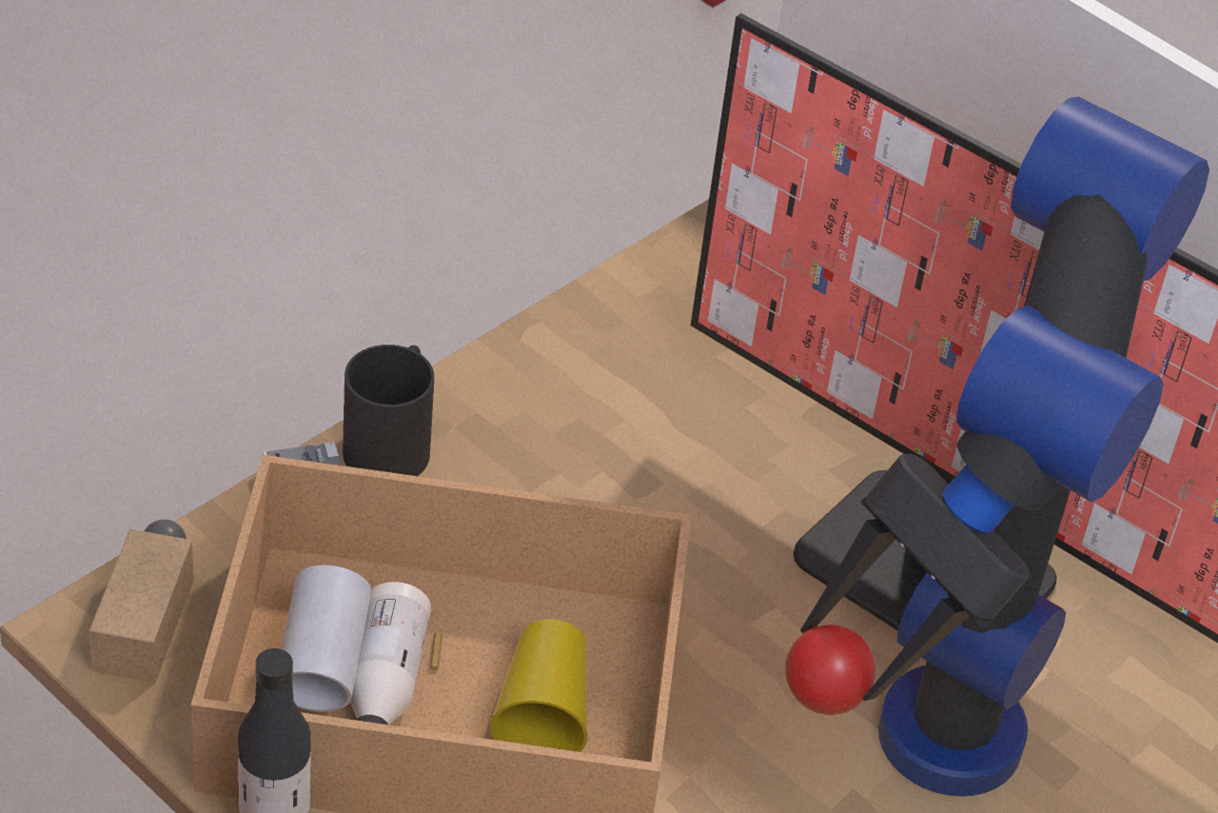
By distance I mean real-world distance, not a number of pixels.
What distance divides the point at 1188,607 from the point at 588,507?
549mm

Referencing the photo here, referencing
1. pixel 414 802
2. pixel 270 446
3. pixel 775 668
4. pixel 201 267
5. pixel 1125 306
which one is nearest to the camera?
pixel 1125 306

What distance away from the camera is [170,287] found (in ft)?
13.014

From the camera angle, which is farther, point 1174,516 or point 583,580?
point 583,580

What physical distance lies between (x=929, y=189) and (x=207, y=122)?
214.1 cm

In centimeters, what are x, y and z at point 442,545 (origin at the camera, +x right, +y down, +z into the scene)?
(-15.7, 13.1, 252.0)

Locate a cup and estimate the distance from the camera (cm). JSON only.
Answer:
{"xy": [545, 689], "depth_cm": 234.5}

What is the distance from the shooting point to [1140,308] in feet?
7.370

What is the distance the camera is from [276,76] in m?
4.346

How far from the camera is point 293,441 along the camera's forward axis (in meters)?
3.764

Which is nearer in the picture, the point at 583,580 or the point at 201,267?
the point at 583,580

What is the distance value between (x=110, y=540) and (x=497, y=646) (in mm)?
1254

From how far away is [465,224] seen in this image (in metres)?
4.127

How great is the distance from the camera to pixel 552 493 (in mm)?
2635

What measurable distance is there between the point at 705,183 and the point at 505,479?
1.679 m

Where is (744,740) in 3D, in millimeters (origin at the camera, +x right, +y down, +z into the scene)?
(123, 304, 2436)

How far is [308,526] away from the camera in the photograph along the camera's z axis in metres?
2.522

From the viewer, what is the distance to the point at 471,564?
2533mm
